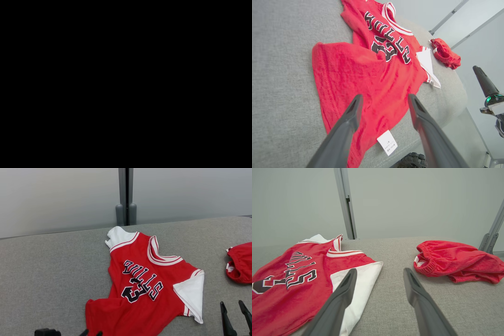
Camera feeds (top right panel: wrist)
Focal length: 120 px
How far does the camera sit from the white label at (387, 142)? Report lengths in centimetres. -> 18.0
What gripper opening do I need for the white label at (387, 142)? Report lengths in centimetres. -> 2.4
